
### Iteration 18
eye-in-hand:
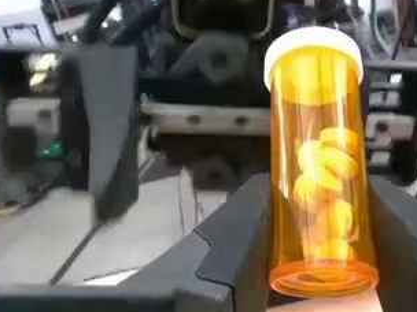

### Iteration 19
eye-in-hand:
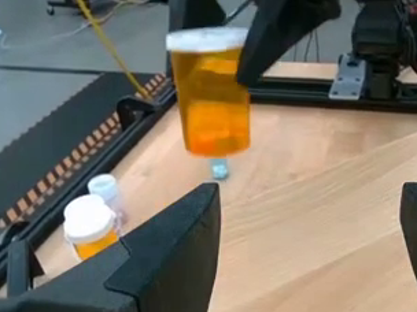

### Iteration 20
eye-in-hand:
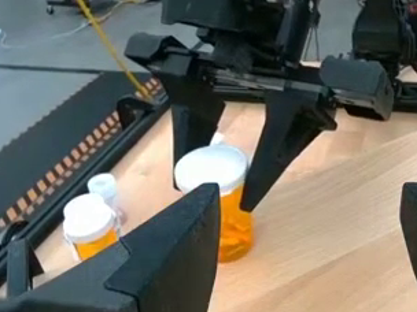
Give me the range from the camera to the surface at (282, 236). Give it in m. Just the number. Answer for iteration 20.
0.306

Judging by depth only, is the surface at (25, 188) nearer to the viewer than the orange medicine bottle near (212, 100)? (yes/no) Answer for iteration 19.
No

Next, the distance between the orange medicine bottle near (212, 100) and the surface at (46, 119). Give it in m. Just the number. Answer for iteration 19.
2.755

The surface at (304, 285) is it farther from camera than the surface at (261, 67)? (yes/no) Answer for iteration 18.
No

